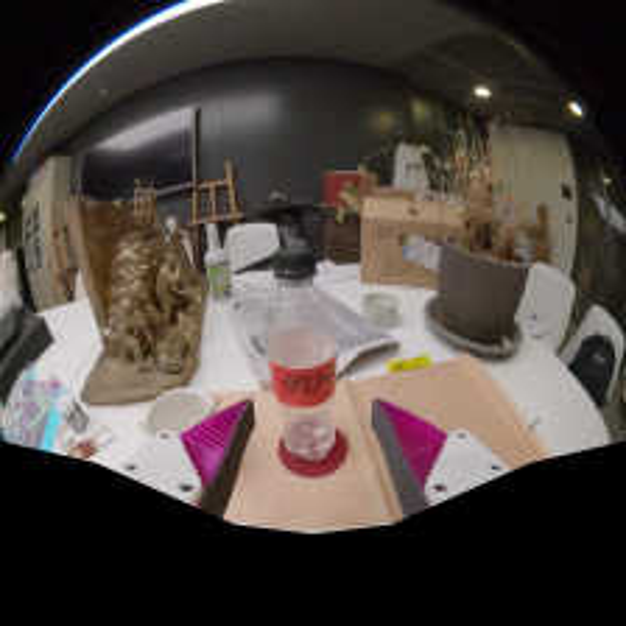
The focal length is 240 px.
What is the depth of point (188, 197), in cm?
186.3
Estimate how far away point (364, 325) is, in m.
0.509
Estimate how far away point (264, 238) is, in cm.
154.0
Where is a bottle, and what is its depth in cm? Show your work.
Position in the image: (300, 345)
Endpoints: (266, 353), (336, 353)
Size in pixels = 336 - 266 = 70 px
Actual size ≈ 5.5 cm
Distance = focal length * actual size / size in pixels = 240 * 5.5 / 70 = 18.9 cm
